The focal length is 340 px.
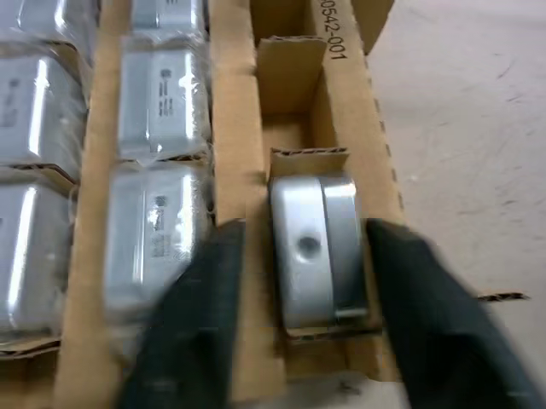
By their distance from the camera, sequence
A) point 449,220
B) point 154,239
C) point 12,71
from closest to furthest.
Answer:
point 154,239 → point 12,71 → point 449,220

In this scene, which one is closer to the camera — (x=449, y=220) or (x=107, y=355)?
(x=107, y=355)

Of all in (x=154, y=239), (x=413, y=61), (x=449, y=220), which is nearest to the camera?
(x=154, y=239)

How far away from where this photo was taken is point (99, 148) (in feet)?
0.36

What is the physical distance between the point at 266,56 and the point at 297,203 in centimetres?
6.1

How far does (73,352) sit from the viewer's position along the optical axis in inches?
3.41

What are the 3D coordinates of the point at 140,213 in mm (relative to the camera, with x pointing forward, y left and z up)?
(88, 35, -2)

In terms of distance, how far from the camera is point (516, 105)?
17.3 cm

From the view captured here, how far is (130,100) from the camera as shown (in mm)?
102

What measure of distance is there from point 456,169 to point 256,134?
0.10 meters

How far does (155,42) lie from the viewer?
114 millimetres

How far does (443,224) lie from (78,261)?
0.14 m

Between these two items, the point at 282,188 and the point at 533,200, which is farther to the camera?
the point at 533,200

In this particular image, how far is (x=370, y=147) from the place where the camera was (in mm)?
116

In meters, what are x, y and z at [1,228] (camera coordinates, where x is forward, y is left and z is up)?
(0.092, 0.076, -0.007)

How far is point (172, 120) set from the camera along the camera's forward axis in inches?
3.99

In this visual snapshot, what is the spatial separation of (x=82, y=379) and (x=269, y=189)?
0.07 m

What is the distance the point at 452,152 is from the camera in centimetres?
15.9

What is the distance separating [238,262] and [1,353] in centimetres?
6.3

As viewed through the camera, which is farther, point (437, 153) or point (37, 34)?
point (437, 153)

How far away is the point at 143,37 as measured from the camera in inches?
4.49

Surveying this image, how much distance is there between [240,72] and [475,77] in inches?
5.34

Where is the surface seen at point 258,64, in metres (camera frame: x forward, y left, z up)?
(0.125, 0.005, 0.053)
